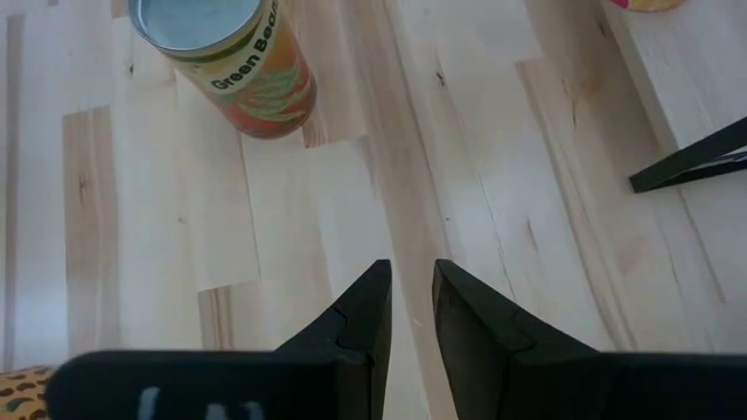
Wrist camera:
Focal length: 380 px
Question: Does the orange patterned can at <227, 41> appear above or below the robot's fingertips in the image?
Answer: above

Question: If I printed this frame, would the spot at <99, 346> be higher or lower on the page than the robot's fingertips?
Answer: lower

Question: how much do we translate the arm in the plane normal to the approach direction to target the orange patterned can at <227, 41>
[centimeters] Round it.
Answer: left by 8, up by 7

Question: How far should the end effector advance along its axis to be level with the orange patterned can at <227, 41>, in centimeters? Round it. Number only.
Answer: 9

